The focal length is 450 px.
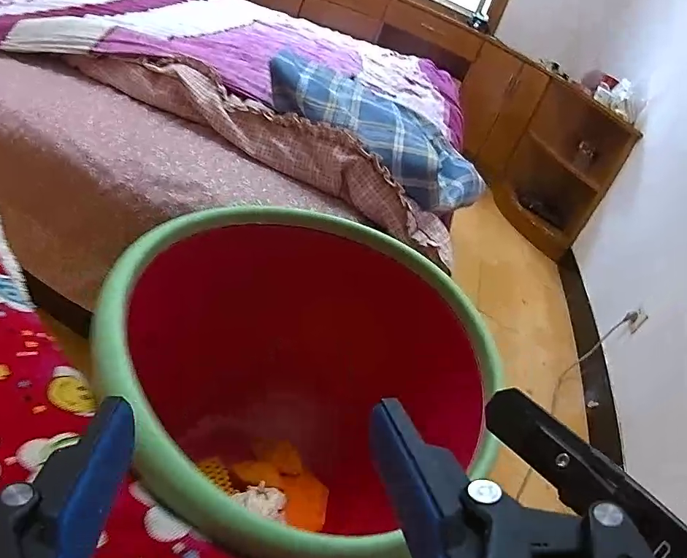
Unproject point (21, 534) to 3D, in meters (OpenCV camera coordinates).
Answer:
(-0.054, 0.045, 0.053)

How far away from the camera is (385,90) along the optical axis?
3.730 feet

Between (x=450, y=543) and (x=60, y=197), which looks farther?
(x=60, y=197)

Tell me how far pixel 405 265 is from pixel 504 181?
91.19 inches

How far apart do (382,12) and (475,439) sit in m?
2.787

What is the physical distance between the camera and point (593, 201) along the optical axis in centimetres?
191.5

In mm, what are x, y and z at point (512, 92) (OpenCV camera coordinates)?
(1004, -1041, 2280)

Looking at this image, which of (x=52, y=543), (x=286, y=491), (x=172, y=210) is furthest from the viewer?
(x=172, y=210)

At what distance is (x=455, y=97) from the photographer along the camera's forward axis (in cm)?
148.1

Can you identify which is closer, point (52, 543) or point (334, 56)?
point (52, 543)

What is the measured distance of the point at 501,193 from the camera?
233.1cm

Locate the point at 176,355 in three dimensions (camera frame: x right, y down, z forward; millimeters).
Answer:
(-125, 58, 319)

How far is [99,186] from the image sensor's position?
0.537 meters

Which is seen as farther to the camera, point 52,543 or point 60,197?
point 60,197

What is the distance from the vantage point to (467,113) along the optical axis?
8.273 feet

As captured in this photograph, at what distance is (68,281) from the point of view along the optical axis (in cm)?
63.3

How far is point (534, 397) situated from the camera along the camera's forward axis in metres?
1.261

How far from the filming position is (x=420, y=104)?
1142 millimetres

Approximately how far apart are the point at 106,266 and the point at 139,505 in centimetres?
53.3

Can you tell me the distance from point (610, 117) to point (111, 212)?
83.28 inches

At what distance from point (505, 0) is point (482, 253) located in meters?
1.935

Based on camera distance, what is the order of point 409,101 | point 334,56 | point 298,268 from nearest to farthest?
point 298,268
point 409,101
point 334,56

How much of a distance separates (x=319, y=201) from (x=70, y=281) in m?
0.424
